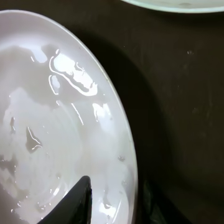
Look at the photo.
**how much do we translate the arm in the plane normal to the approach direction to target the wet plate at <25, 125>
[centimetres] Reply in plain English.**
The offset is 6.2 centimeters left and 0.5 centimeters up.

**Estimate depth: the wet plate at <25, 125>. [centimetres] Reply in plain English.**
About 13.8 centimeters.

